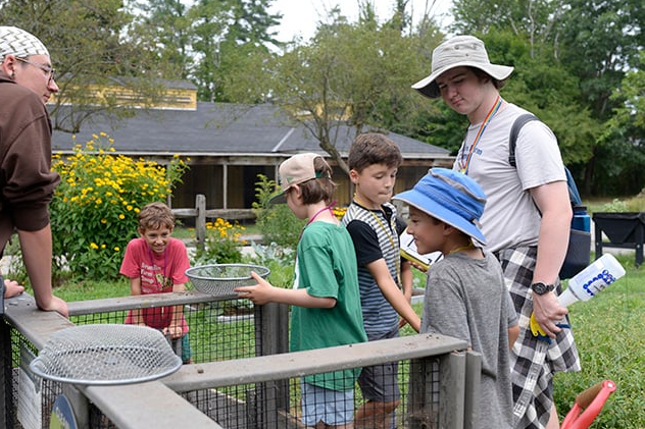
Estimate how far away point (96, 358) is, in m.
1.544
